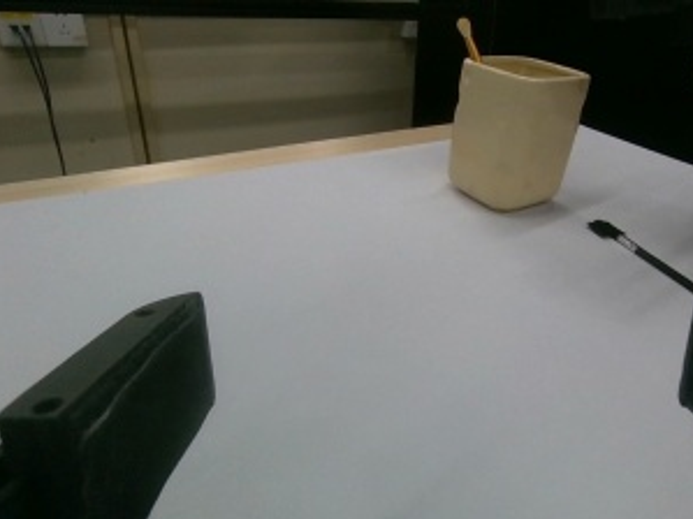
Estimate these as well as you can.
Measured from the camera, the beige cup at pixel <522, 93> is 15 inches away.
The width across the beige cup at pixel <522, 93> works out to 4 inches.
